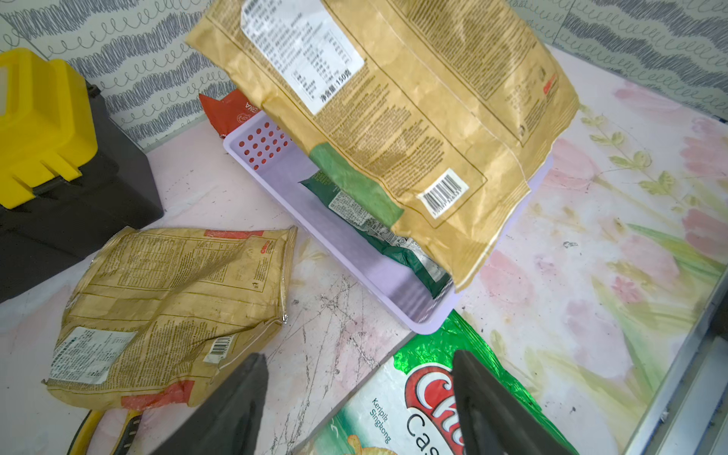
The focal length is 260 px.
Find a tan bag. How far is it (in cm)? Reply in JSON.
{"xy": [178, 300], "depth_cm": 29.2}
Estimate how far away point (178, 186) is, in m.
0.420
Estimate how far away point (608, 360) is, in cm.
27.3
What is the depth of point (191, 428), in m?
0.062
